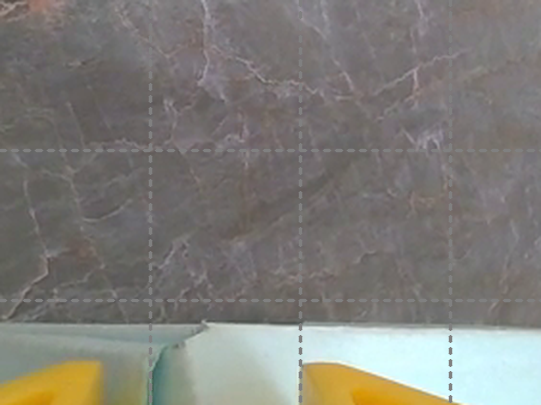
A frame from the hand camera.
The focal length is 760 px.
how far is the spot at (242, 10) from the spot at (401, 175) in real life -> approx. 112 mm
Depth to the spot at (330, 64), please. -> approx. 301 mm
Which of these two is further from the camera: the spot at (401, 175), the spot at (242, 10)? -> the spot at (401, 175)
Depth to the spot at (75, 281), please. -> approx. 202 mm
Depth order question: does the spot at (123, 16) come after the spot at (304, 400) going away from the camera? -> yes
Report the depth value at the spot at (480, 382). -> approx. 150 mm
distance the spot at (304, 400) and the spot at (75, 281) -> approx. 123 mm
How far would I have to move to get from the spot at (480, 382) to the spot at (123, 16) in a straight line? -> approx. 141 mm
